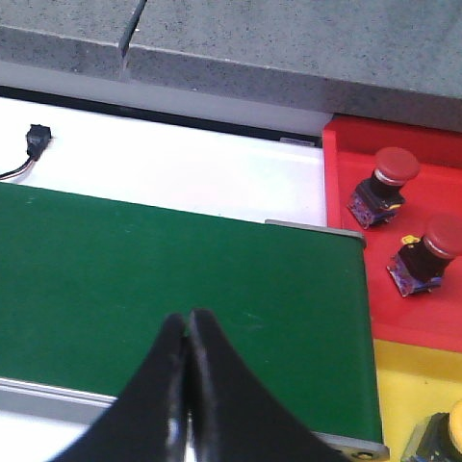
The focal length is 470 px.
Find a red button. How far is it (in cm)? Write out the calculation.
Location: (399, 166)
Edge pixels: (376, 164), (419, 164)
Apparent span = 419 - 376 = 43 px
Real span ≈ 3.6 cm
Distance = focal length · real span / apparent span = 470 · 3.6 / 43 = 39.3 cm
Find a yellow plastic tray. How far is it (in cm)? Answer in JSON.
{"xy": [421, 380], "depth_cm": 37.1}
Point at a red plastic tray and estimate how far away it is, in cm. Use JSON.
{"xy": [450, 318], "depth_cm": 40.6}
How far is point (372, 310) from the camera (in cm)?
40.6
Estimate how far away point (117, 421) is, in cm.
7.0
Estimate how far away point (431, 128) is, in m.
0.48
